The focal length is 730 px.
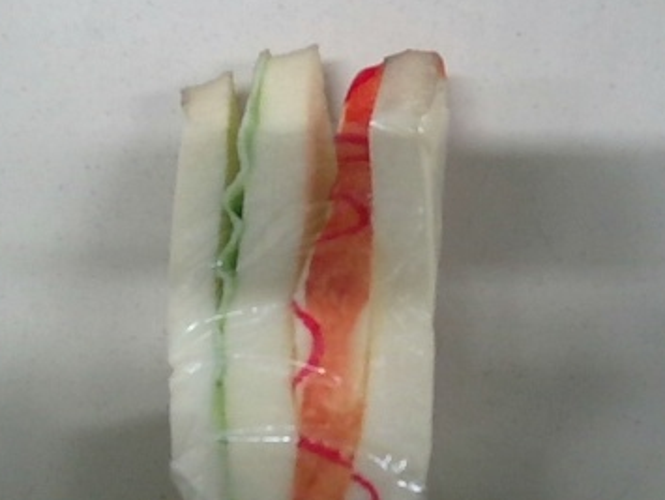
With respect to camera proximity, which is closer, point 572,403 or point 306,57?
point 306,57

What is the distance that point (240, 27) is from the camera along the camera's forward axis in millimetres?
167

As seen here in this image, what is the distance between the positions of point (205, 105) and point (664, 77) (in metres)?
0.107

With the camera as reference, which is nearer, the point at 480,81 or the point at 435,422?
the point at 480,81

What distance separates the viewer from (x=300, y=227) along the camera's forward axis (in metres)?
0.122

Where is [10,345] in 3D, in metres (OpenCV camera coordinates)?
(-0.081, 0.024, 0.186)

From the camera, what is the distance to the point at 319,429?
4.26 inches

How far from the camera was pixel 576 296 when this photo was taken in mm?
182

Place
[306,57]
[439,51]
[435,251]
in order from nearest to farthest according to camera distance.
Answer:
[435,251], [306,57], [439,51]

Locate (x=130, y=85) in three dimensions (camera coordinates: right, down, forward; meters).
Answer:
(-0.047, -0.038, 0.170)

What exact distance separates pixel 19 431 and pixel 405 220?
128 millimetres

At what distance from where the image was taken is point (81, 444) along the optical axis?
19.3 cm

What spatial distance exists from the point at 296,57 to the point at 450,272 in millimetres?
67

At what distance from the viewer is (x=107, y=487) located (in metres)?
0.196

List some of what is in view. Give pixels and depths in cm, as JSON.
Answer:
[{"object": "sandwich", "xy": [311, 341], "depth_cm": 11.4}]

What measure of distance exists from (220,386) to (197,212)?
1.29 inches

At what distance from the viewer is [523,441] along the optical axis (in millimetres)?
191

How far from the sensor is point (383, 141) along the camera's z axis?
12.7 cm
